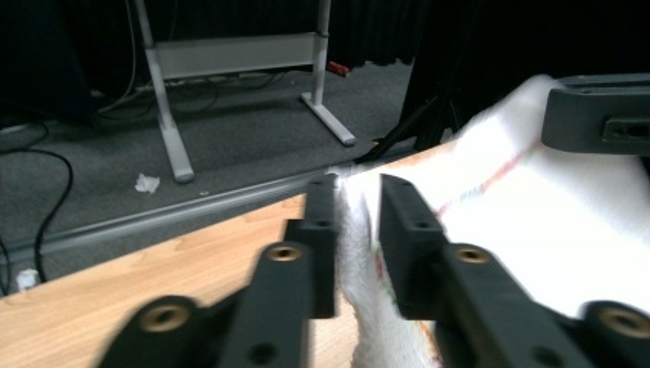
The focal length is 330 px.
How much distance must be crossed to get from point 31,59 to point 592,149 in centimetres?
160.1

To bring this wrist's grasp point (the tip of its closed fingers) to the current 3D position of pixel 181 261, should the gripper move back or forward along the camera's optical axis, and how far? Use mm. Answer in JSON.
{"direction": "forward", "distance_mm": 210}

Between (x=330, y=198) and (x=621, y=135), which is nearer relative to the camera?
(x=330, y=198)

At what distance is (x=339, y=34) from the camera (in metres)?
2.048

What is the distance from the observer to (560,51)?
1.067 metres

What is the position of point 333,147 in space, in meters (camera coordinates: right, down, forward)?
(0.038, -0.172, 1.571)

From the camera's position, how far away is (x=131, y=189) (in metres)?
1.238

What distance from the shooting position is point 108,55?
1.522 metres

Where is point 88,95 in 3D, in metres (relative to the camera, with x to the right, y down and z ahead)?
(-0.854, -0.320, 1.188)

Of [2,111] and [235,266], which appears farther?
[2,111]

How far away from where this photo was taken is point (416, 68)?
133.3 cm

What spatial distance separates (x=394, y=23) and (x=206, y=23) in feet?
4.072

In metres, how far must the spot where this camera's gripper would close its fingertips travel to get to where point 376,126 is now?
1.713

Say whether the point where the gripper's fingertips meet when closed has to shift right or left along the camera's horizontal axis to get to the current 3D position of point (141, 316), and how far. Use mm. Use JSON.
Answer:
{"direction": "left", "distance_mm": 42}

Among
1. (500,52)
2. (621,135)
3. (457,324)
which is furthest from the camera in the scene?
(500,52)

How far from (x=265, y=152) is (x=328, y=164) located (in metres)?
0.286

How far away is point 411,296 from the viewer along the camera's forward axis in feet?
0.261

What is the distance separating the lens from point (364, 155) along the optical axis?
1.509 metres

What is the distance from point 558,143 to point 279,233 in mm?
276

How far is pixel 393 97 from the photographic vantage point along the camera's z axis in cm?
205.0

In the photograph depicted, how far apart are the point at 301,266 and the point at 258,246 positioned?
0.952ft

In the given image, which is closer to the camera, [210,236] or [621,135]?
[621,135]

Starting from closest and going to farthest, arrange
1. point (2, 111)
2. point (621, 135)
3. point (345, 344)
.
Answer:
1. point (621, 135)
2. point (345, 344)
3. point (2, 111)

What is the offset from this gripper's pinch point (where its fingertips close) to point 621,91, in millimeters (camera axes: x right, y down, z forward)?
(99, -36, 10)

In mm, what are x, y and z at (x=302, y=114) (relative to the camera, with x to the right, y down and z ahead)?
(-120, -371, 1760)

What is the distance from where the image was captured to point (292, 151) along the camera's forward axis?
1515mm

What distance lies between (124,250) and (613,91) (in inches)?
47.68
